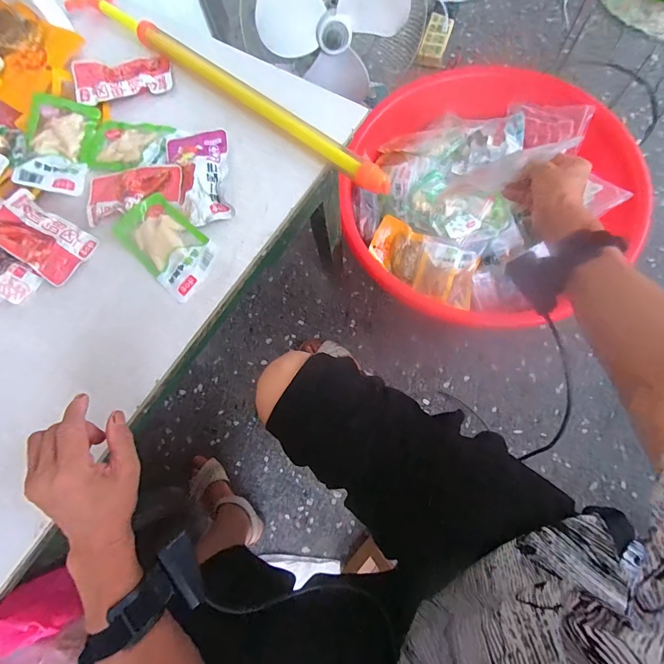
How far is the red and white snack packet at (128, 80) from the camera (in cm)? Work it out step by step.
Edge pixels: (73, 83), (172, 78)
True size ≈ 14.5 cm
Size in pixels = √((172 − 73)² + (83 − 78)²) = 99 px
Focal length ≈ 350 px
Distance from the camera = focal length × true size ÷ size in pixels = 350 × 14.5 ÷ 99 = 51.3 cm
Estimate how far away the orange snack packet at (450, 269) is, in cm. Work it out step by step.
Edge pixels: (455, 246), (442, 302)
True size ≈ 12.8 cm
Size in pixels = √((455 − 442)² + (302 − 246)²) = 57 px
Distance from the camera = focal length × true size ÷ size in pixels = 350 × 12.8 ÷ 57 = 78.6 cm
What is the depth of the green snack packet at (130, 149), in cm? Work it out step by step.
Edge pixels: (88, 144), (164, 149)
True size ≈ 10.6 cm
Size in pixels = √((164 − 88)² + (149 − 144)²) = 76 px
Distance from the camera = focal length × true size ÷ size in pixels = 350 × 10.6 ÷ 76 = 48.8 cm
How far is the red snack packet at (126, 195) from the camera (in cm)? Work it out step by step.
Edge pixels: (86, 204), (183, 178)
True size ≈ 13.1 cm
Size in pixels = √((183 − 86)² + (204 − 178)²) = 100 px
Distance from the camera = focal length × true size ÷ size in pixels = 350 × 13.1 ÷ 100 = 45.9 cm
